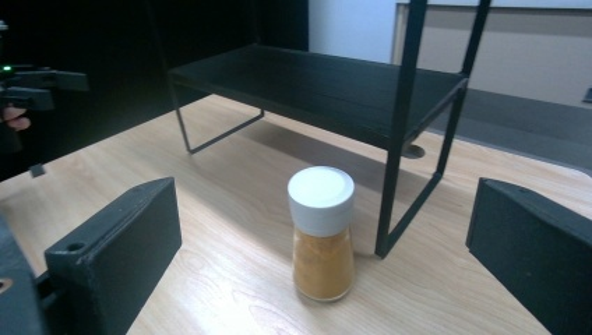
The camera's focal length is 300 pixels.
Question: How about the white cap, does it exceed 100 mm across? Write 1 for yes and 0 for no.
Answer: 0

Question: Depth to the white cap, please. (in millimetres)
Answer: 284 mm.

